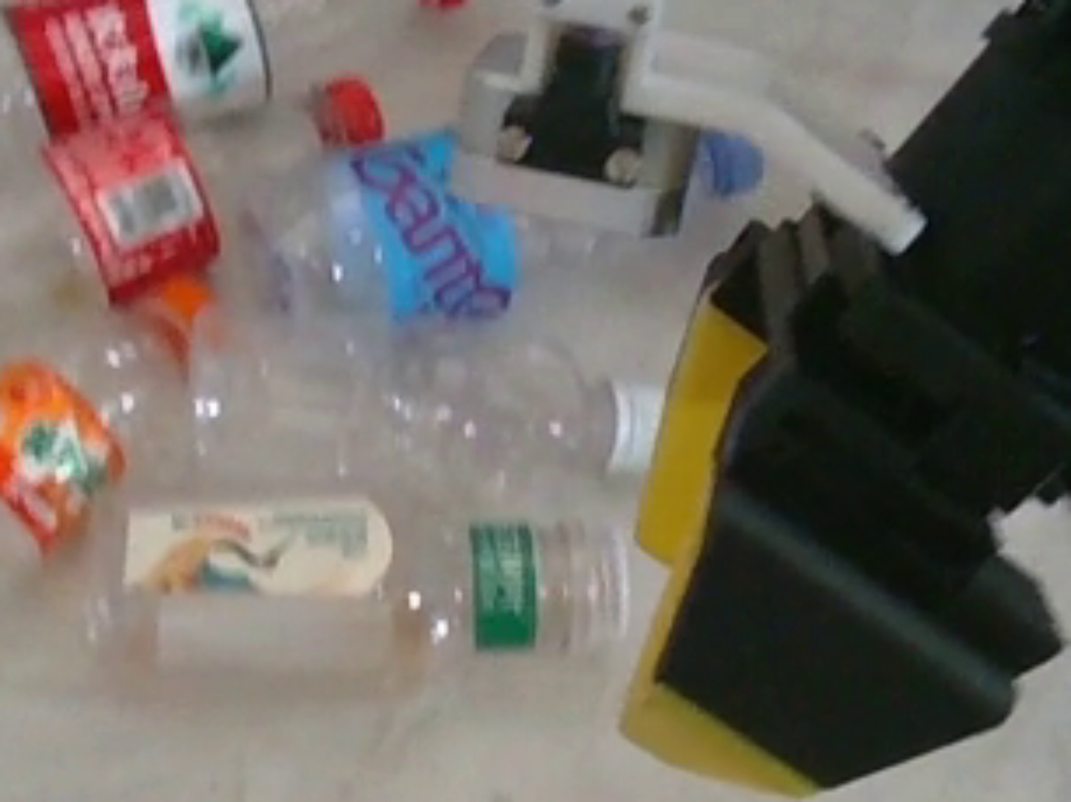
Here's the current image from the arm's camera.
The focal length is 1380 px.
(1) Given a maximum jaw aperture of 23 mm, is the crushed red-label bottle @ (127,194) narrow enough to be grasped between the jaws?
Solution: No
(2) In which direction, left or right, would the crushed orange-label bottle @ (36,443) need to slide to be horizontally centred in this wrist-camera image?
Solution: Right
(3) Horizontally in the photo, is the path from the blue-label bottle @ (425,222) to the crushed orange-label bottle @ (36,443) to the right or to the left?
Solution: Left
